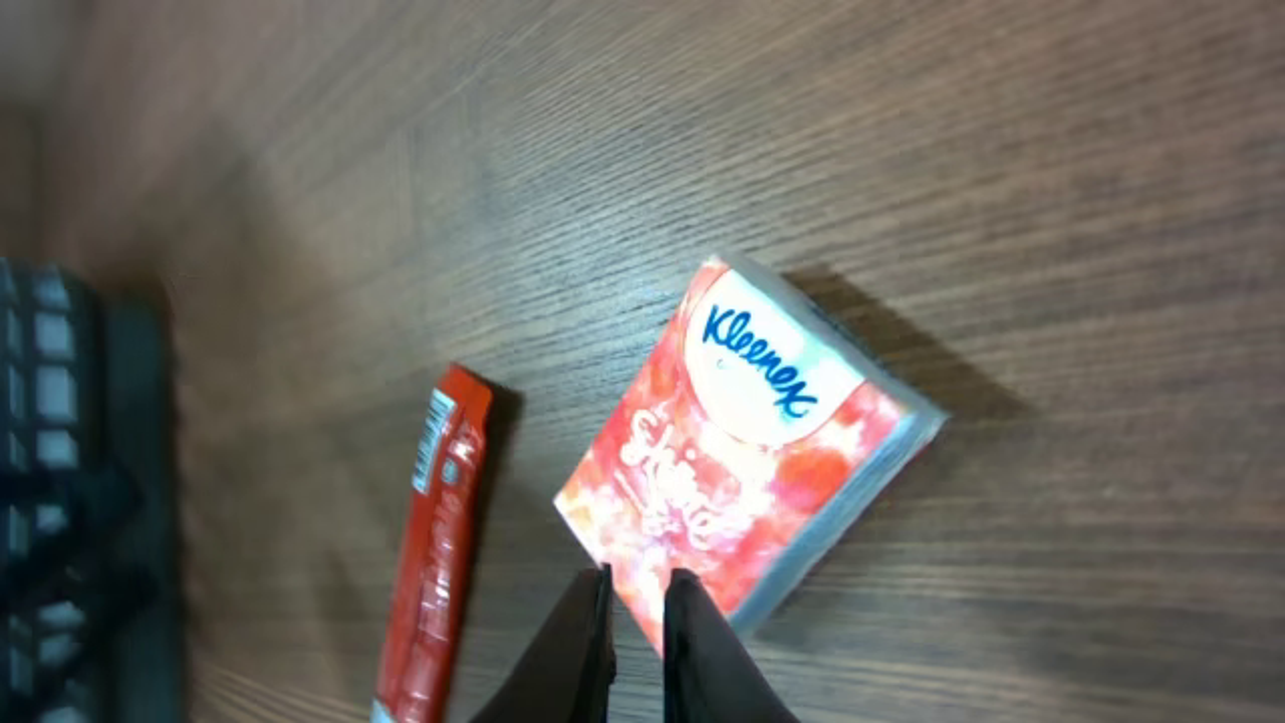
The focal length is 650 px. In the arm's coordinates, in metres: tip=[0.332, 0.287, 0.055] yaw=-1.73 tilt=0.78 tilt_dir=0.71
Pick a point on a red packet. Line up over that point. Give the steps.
Red packet: at (765, 428)
Spot straight below the gripper: (747, 551)
Error right in the picture: about 0.003 m
Error up in the picture: about 0.023 m
Picture right, in the arm's axes = (cos(yaw), sin(yaw)) = (cos(-1.73), sin(-1.73)) = (-0.159, -0.987)
Picture up, in the arm's axes = (-sin(yaw), cos(yaw)) = (0.987, -0.159)
Move = error right * picture right + error up * picture up = 0.003 * (-0.159, -0.987) + 0.023 * (0.987, -0.159) = (0.022, -0.007) m
Target = tip + move = (0.332, 0.287) + (0.022, -0.007) = (0.354, 0.280) m
Distance to move = sqrt(0.022^2 + (-0.007)^2) = 0.023 m
Lined up to begin with (within 0.02 m)? 0.023 >= 0.02, so no
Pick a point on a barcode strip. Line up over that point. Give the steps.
Barcode strip: at (438, 402)
Spot straight below the gripper: (747, 551)
Error right in the picture: about -0.129 m
Error up in the picture: about 0.025 m
Picture right, in the arm's axes = (cos(yaw), sin(yaw)) = (cos(-1.73), sin(-1.73)) = (-0.159, -0.987)
Picture up, in the arm's axes = (-sin(yaw), cos(yaw)) = (0.987, -0.159)
Move = error right * picture right + error up * picture up = -0.129 * (-0.159, -0.987) + 0.025 * (0.987, -0.159) = (0.045, 0.123) m
Target = tip + move = (0.332, 0.287) + (0.045, 0.123) = (0.377, 0.410) m
Distance to move = sqrt(0.045^2 + 0.123^2) = 0.131 m
Lined up to begin with (within 0.02 m)? 0.131 >= 0.02, so no
